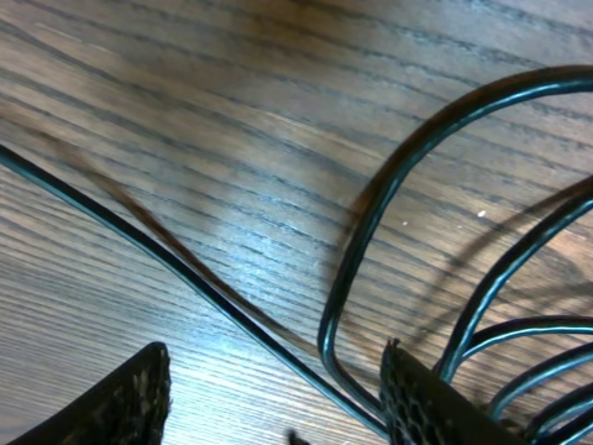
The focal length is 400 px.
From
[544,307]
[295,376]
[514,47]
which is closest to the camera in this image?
[514,47]

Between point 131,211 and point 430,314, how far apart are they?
0.094 m

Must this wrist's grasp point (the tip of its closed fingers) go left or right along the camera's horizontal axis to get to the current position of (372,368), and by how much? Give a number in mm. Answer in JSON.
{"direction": "right", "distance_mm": 31}

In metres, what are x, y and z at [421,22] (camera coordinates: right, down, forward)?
(0.025, -0.041, 0.082)

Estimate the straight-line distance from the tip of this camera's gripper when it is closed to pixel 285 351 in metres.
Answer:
0.039

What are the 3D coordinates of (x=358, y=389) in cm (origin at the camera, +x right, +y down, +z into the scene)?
(2.2, 6.0, 14.4)

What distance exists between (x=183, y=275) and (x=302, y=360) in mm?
54

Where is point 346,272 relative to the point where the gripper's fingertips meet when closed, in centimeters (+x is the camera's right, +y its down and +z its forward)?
(1.9, -2.0, 2.0)

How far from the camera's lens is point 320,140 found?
0.315ft

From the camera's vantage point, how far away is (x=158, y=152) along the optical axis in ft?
0.324

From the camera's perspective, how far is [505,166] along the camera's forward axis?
99 millimetres

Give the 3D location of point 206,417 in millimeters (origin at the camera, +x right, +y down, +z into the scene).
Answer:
(-36, 79, 160)

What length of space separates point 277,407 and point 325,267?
0.234 feet

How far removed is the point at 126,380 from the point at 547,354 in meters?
0.131

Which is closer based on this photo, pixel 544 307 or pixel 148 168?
pixel 148 168

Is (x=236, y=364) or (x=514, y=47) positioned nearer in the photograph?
(x=514, y=47)

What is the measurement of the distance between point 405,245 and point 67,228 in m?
0.096

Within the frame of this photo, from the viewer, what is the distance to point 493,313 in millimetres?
125

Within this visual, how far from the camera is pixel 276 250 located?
0.374ft

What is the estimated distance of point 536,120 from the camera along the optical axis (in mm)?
93

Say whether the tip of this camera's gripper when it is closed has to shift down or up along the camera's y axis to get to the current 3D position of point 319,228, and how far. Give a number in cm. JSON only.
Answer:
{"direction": "up", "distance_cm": 3.2}

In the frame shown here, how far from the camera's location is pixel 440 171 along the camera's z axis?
0.328ft

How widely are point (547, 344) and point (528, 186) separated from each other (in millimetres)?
62

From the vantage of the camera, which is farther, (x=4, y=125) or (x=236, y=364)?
(x=236, y=364)

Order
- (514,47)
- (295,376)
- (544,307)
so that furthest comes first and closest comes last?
(295,376), (544,307), (514,47)

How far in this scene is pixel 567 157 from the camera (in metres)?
0.097

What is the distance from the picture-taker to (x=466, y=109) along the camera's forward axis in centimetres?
9.1
